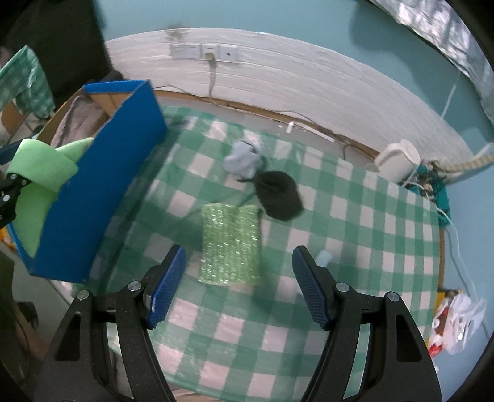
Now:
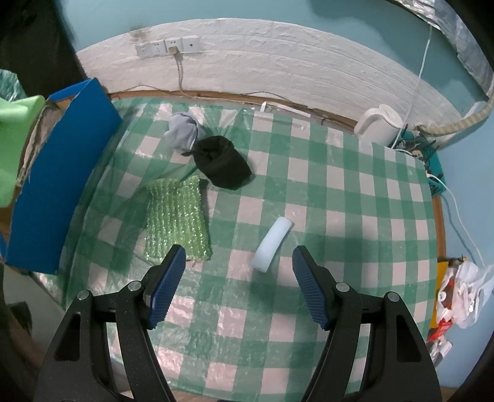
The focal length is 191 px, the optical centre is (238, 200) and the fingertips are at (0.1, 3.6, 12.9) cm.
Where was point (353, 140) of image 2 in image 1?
[384, 183]
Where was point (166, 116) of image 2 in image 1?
[220, 136]
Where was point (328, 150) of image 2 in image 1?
[363, 191]
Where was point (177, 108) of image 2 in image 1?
[233, 130]
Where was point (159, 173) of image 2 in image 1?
[214, 196]
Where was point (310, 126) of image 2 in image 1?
[352, 168]
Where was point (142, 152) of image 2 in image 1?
[195, 170]
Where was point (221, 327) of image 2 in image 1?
[265, 343]
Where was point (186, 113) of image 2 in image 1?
[246, 140]
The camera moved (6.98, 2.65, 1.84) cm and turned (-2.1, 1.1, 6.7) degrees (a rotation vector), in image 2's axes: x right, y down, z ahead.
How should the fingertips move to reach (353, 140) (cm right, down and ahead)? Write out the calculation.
Same point in image 1: (384, 183)
Lens distortion: too large to triangulate
Depth by eye ≈ 25.8 cm
Right of the camera ≈ 18.6 cm
Down from the camera ≈ -9.6 cm
Offset = (right, down, depth) - fingertips = (18.6, -9.6, 25.8) - (0.1, 3.6, 12.9) = (18.5, -13.2, 12.9) cm
Would closing now pinch that exact spot? no
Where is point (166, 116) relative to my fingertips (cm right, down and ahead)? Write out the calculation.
Same point in image 1: (220, 136)
Lens distortion: too large to triangulate
Depth by eye ≈ 27.5 cm
Right of the camera ≈ -11.8 cm
Down from the camera ≈ -13.7 cm
Offset = (right, down, depth) - fingertips = (-11.8, -13.7, 27.5) - (0.1, 3.6, 12.9) = (-11.9, -17.3, 14.6) cm
Would closing now pinch that exact spot? no
